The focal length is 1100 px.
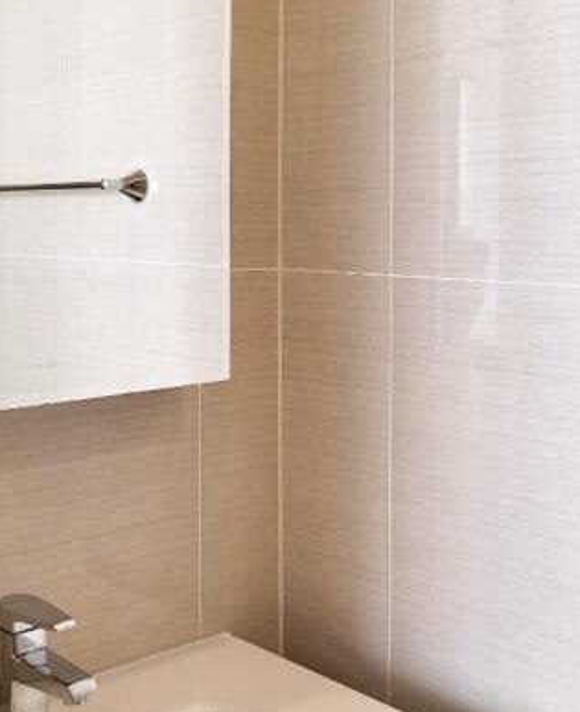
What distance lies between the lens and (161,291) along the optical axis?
126 centimetres

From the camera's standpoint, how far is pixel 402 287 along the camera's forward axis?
1.29 m

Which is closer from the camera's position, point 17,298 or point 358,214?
point 17,298

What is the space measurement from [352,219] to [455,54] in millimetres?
228

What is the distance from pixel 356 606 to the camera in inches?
54.2

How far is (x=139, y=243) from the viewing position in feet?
4.08

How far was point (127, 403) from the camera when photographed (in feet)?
4.25

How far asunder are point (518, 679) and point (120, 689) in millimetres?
451

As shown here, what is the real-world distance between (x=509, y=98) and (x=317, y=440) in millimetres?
486

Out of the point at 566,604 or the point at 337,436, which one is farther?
the point at 337,436

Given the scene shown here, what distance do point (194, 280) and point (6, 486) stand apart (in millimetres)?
322

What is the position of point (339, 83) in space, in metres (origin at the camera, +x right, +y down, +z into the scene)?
(0.06, -0.33, 1.35)

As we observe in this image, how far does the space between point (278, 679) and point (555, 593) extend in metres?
0.35

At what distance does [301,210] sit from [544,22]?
39cm

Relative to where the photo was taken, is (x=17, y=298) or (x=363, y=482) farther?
(x=363, y=482)

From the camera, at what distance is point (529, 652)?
1191 millimetres

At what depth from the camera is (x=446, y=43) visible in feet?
4.04

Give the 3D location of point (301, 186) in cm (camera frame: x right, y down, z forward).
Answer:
(1, -21, 141)

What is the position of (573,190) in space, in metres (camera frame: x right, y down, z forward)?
(0.28, -0.16, 1.12)

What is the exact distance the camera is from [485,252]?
1.21 metres

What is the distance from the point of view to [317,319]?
4.59ft
